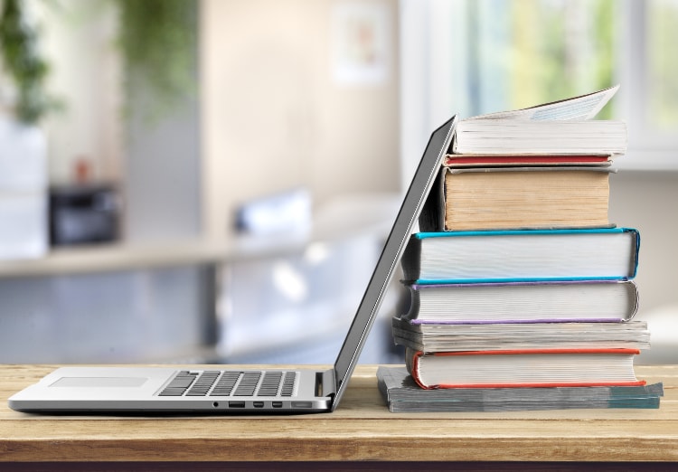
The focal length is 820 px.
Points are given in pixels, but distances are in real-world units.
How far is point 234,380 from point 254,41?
572cm

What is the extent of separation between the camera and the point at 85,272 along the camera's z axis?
280cm

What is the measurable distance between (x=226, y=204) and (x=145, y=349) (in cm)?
324

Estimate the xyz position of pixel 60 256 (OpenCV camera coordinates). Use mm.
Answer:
(-1005, 73, 2943)

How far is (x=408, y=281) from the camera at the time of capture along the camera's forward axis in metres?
0.77

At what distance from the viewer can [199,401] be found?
0.71 m

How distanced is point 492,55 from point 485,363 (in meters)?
4.09

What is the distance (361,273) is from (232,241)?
77 centimetres

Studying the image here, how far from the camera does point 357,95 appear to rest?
249 inches

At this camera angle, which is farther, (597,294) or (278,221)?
(278,221)

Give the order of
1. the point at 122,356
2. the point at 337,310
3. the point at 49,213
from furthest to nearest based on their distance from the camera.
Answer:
1. the point at 49,213
2. the point at 337,310
3. the point at 122,356

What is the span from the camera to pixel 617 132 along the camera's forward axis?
73 centimetres

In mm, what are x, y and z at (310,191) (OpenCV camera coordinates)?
(-221, -348, 6348)

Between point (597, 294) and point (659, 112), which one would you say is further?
point (659, 112)

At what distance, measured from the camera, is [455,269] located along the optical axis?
0.72 metres

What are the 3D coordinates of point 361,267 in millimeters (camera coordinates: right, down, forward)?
(105, 148, 3867)

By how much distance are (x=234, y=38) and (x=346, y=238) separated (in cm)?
311

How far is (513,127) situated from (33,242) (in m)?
5.57

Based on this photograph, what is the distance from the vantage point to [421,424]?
2.25 feet

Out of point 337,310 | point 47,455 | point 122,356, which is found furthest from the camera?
point 337,310

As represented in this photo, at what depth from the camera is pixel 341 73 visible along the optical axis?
250 inches

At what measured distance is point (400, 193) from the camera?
5789 mm
